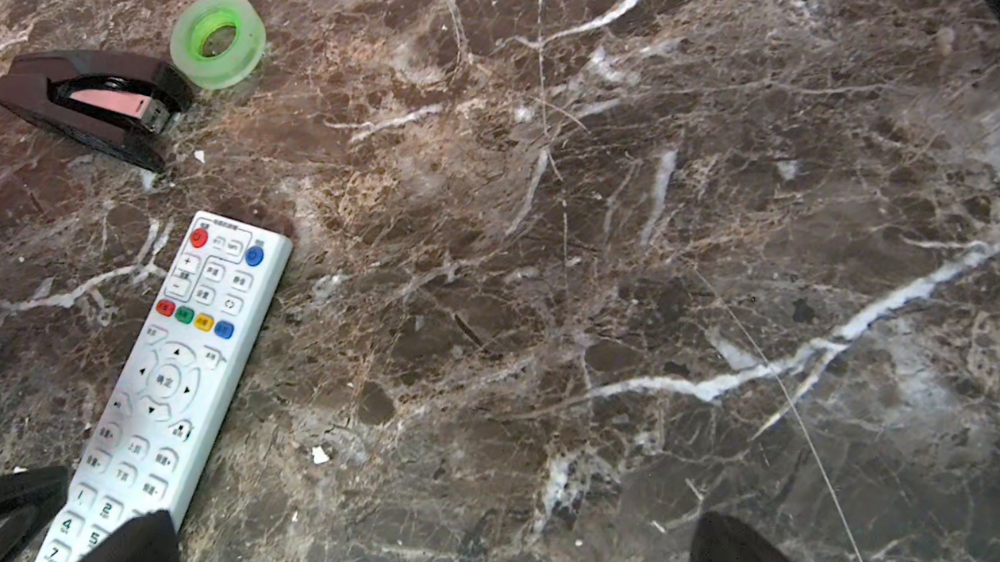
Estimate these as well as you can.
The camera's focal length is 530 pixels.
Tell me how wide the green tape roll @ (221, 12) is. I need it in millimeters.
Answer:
49 millimeters
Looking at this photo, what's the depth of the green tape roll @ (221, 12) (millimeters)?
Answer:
294 millimeters
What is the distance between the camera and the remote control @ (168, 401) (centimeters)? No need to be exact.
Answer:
23 centimeters
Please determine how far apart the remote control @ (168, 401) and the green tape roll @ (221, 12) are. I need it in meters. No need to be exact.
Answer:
0.19 meters
